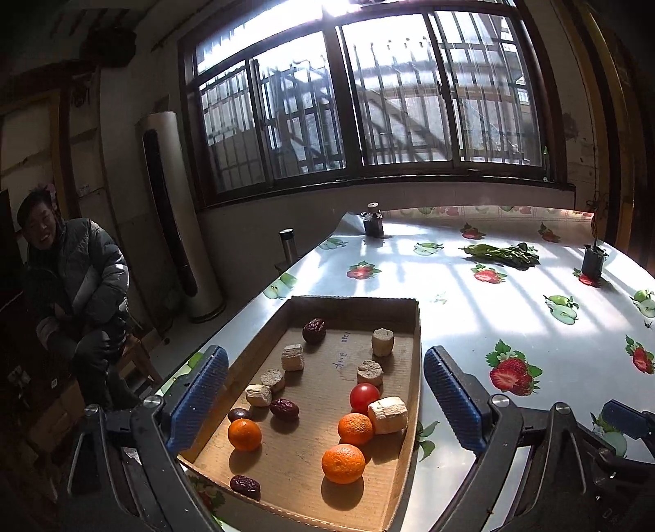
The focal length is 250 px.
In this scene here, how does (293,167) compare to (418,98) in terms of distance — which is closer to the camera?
(418,98)

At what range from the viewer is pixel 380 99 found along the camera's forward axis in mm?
1201

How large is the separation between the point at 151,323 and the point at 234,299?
776 millimetres

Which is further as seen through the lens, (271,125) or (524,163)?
(271,125)

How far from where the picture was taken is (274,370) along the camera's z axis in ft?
0.91

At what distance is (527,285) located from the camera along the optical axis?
357 mm

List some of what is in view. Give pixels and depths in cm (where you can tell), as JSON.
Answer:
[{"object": "shallow cardboard tray", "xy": [414, 368]}, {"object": "red tomato", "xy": [364, 397], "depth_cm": 21.4}, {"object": "seated person", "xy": [69, 282]}]

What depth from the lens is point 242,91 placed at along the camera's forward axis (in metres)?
1.41

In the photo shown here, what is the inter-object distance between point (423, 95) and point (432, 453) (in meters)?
1.57

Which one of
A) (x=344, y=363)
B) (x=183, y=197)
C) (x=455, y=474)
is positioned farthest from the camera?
(x=183, y=197)

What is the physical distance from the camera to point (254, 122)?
1.50 meters

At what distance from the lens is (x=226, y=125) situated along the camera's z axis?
1597 mm

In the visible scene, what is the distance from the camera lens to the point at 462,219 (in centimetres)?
66.1

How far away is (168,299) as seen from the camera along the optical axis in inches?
68.34

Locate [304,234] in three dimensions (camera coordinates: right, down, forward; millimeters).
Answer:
(-140, -267, 1615)

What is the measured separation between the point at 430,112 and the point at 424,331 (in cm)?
137.3

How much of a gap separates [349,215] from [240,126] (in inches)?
54.41

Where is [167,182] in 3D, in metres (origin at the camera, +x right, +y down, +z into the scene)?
(-1.134, -0.664, 1.445)
